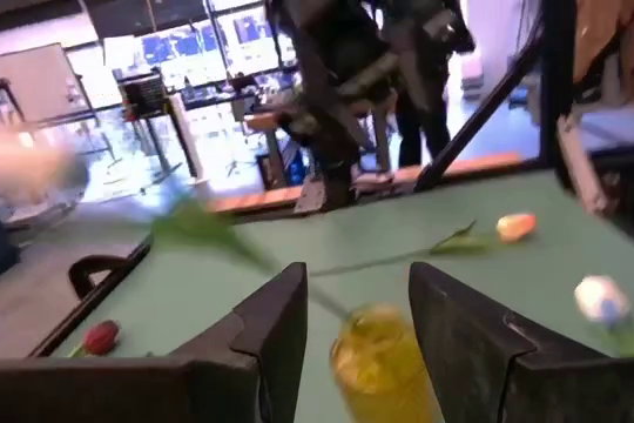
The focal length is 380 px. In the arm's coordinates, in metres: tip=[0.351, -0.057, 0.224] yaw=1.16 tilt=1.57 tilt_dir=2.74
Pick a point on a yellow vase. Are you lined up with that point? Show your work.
Yellow vase: pixel (377, 354)
Where the gripper would land, going straight down: below the image
Gap right in the image ≈ 0.006 m
Gap up in the image ≈ 0.115 m
Image right, in the arm's axes = (cos(yaw), sin(yaw)) = (cos(1.16), sin(1.16)) = (0.399, 0.917)
Image up, in the arm's axes = (-sin(yaw), cos(yaw)) = (-0.917, 0.399)
Move = gap right × image right + gap up × image up = 0.006 × (0.399, 0.917) + 0.115 × (-0.917, 0.399) = (-0.103, 0.051) m
New position = tip + move = (0.351, -0.057) + (-0.103, 0.051) = (0.248, -0.006) m
Distance to move = √((-0.103)² + 0.051²) = 0.115 m
Lined up (within 0.02 m)? 0.115 ≥ 0.02, so no
